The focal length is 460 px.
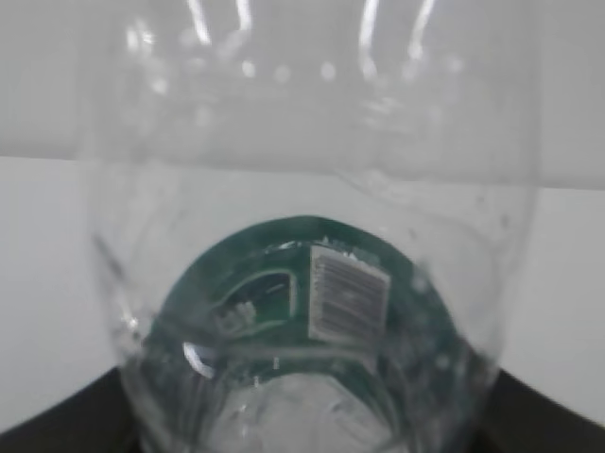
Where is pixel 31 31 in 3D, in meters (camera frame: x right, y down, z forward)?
(-0.184, -0.120, 0.315)

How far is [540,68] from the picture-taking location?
1.074 feet

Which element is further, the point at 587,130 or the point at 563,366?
the point at 587,130

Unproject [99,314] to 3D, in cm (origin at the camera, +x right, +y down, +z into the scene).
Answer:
(-9.7, 5.0, 22.2)

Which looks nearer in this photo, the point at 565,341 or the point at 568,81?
the point at 565,341

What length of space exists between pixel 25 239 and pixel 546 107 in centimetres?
35.7

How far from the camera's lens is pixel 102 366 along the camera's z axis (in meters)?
0.20

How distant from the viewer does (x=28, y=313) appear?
22.0 centimetres

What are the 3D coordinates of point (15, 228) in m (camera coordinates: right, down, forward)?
(-0.168, 0.011, 0.272)

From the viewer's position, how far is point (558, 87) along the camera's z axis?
1.100 ft

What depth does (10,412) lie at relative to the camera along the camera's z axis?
179 mm

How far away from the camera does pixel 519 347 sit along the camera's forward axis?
0.721 ft

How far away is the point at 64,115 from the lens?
0.35m

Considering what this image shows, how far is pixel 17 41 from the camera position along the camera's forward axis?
1.046 feet

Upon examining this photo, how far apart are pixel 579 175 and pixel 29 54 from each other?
42.0 cm

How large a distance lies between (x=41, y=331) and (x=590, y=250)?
11.97 inches

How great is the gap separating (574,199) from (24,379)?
348 millimetres

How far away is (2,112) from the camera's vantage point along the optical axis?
34.7cm

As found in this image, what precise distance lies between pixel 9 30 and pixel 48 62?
0.03m

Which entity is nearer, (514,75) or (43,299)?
(43,299)

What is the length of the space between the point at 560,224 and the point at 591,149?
0.310ft
